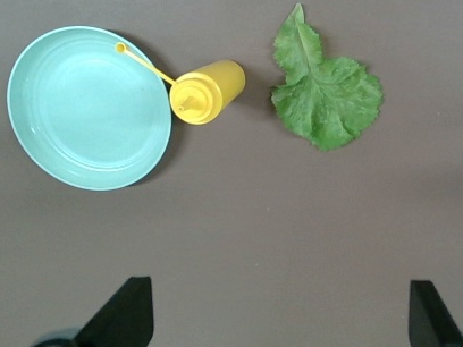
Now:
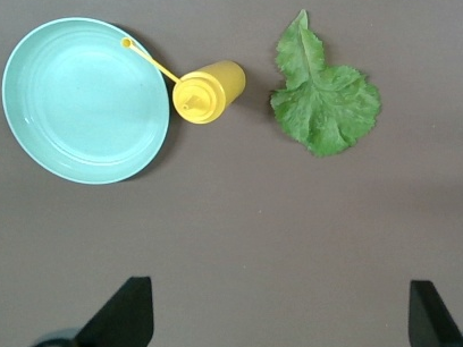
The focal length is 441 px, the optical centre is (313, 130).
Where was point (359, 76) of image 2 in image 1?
[358, 67]
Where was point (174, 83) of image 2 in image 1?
[170, 85]
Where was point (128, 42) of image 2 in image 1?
[122, 47]
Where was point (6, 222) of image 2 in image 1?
[21, 232]
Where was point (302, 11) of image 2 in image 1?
[297, 5]
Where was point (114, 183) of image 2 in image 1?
[121, 188]
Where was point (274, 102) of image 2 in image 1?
[274, 98]
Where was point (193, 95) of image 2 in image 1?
[189, 96]
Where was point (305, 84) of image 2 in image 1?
[305, 78]
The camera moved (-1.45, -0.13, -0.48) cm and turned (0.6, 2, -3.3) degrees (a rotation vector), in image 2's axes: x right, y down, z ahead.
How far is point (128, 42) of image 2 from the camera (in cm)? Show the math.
In image 1: (122, 47)
Lens distortion: small
Without the rotation = (122, 47) rotated by (-0.6, -2, 3.3) degrees = (109, 39)
Shift in x = 109 - 128 = -19 px
Pixels from centre = 109 - 313 = -204 px
Depth = (focal length * move right - pixels from centre * move ahead) / shift = (441 * (-1.45) - (-204) * (-0.48)) / (-19) = (-639.45 - 97.92) / (-19) = -737.37 / (-19) = 38.8 cm
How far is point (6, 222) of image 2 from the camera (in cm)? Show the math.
In image 1: (21, 232)
Lens distortion: too large to triangulate
Depth by eye: about 57.6 cm
